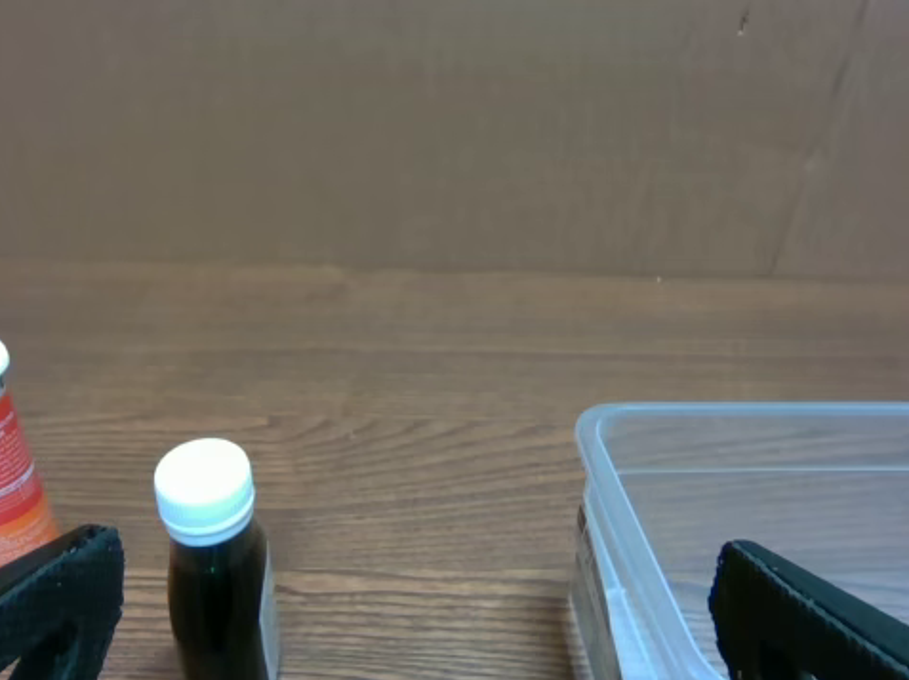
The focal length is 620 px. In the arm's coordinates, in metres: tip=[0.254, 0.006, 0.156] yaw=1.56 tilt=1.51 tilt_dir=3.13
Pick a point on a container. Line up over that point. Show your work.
Container: at (873, 488)
Going straight down, the gripper lands: below the picture
Error right in the picture: about 0.214 m
Error up in the picture: about 0.146 m
Picture right, in the arm's axes = (cos(yaw), sin(yaw)) = (cos(1.56), sin(1.56)) = (0.011, 1.000)
Picture up, in the arm's axes = (-sin(yaw), cos(yaw)) = (-1.000, 0.011)
Move = error right * picture right + error up * picture up = 0.214 * (0.011, 1.000) + 0.146 * (-1.000, 0.011) = (-0.144, 0.216) m
New position = tip + move = (0.254, 0.006) + (-0.144, 0.216) = (0.110, 0.222) m
Distance to move = sqrt((-0.144)^2 + 0.216^2) = 0.260 m
Lined up already (within 0.02 m)? 0.260 >= 0.02, so no
